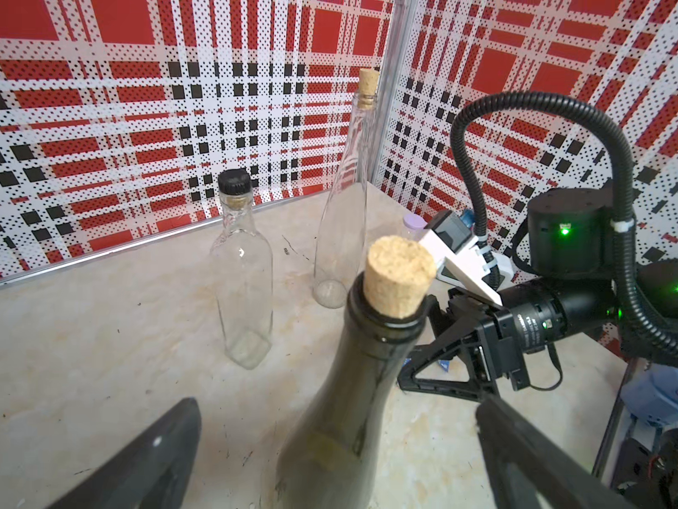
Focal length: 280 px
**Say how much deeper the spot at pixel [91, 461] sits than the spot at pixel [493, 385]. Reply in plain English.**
Roughly 8.7 cm farther from the camera.

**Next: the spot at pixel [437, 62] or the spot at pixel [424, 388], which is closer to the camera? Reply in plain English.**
The spot at pixel [424, 388], it seems.

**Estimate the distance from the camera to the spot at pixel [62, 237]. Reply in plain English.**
About 51.0 cm from the camera.

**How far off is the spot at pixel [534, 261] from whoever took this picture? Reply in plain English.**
Roughly 27.0 cm from the viewpoint.

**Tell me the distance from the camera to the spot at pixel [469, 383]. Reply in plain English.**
I'd say 23.9 cm.

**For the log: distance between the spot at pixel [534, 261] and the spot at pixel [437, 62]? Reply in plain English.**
Around 57.3 cm.

